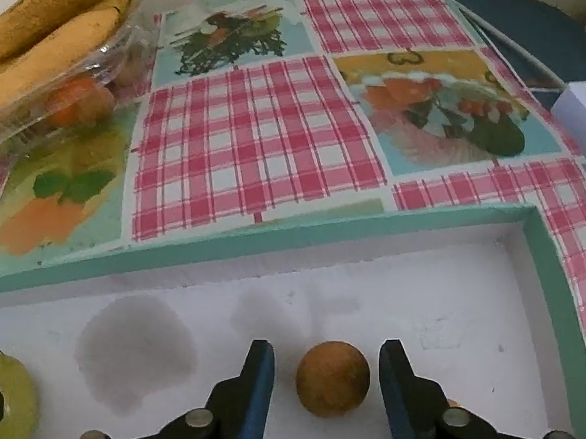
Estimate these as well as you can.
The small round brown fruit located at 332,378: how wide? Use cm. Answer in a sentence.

It's about 2.5 centimeters across.

